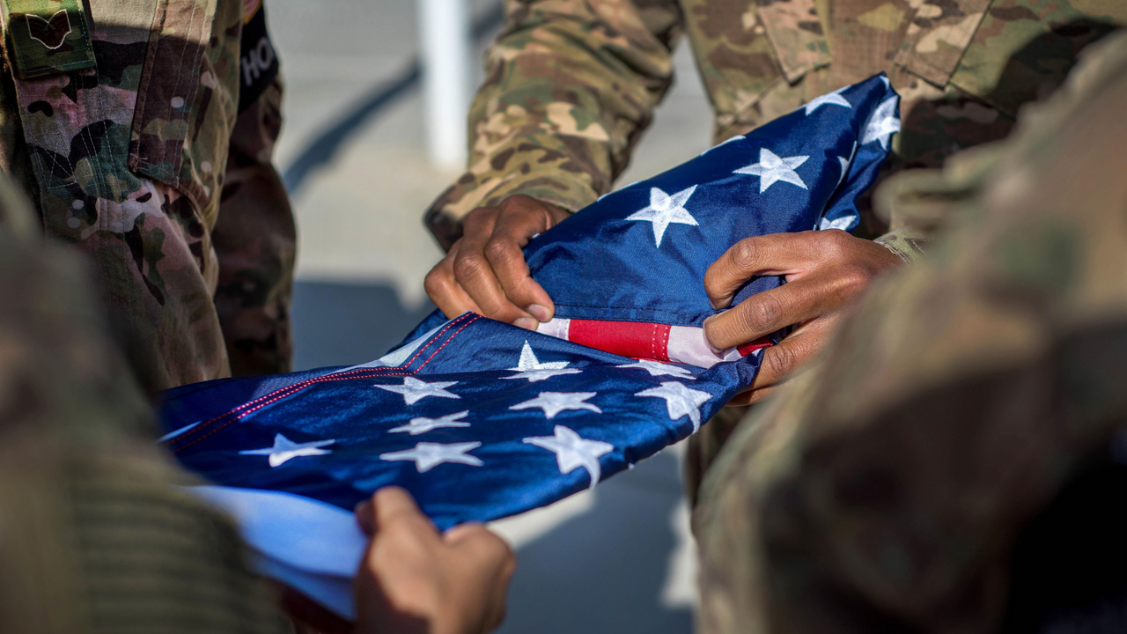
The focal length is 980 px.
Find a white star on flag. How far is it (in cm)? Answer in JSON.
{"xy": [437, 454], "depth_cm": 56.6}
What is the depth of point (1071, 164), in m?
0.35
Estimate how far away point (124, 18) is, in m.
0.71
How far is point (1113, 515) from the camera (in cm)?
39.3
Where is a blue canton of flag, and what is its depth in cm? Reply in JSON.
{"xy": [562, 373], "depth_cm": 69.3}
